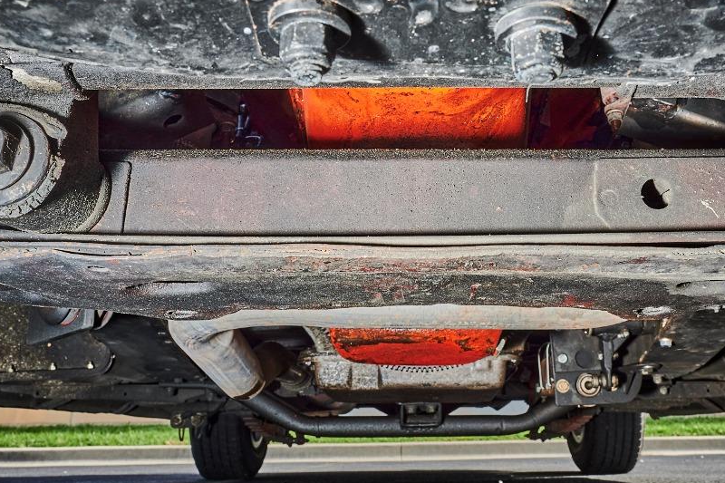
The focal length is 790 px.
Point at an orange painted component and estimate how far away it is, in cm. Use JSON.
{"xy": [411, 117], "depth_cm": 57.8}
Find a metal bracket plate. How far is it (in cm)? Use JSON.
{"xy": [420, 6], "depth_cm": 39.2}
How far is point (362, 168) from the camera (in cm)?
53.0
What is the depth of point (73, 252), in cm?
50.7
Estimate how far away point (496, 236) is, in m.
0.52
